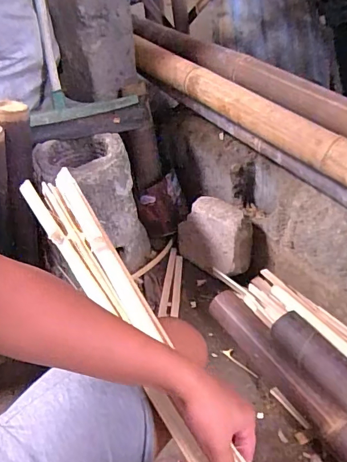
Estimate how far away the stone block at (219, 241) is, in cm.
110.7
